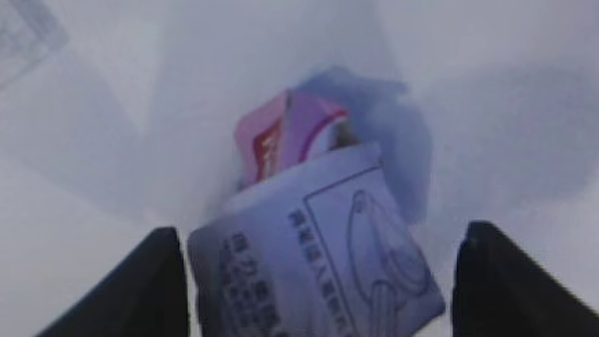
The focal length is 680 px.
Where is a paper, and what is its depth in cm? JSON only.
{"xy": [316, 283], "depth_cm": 10.3}
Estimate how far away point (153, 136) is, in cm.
12.7
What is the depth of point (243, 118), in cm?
12.5
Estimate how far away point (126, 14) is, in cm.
11.9
